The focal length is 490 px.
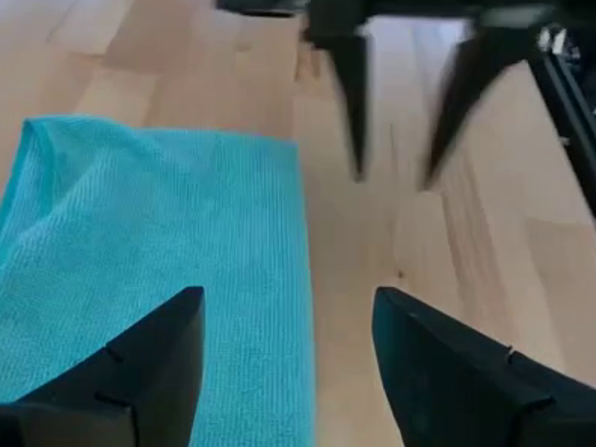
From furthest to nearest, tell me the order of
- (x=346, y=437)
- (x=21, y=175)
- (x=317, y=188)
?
(x=317, y=188) → (x=21, y=175) → (x=346, y=437)

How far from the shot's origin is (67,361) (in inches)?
7.89

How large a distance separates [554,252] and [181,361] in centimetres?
27.5

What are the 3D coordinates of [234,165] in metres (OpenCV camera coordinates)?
(-0.039, -0.035, 0.291)

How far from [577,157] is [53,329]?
35.0cm

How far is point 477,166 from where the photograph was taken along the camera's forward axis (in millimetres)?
340

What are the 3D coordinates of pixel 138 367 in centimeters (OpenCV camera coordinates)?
(-2.3, 2.0, 6.6)

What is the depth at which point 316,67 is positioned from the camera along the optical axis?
388 mm

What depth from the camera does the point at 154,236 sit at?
0.25 meters

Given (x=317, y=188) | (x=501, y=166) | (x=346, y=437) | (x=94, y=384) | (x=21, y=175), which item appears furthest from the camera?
(x=501, y=166)

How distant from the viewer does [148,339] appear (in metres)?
0.08

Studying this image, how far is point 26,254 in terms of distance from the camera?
0.23 metres

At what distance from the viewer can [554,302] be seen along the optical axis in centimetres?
27.6

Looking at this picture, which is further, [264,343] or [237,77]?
[237,77]

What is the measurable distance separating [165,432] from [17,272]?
0.606 ft

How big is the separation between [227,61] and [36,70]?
0.458 ft

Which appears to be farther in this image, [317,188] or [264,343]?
[317,188]

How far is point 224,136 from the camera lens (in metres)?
0.30

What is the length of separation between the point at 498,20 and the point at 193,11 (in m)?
0.28

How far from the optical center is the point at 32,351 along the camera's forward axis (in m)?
0.20

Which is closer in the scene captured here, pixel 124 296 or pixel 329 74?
pixel 124 296

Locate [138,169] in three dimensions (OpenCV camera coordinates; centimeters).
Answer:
(-9.2, -3.1, 27.3)

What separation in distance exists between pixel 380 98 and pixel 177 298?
0.31 m
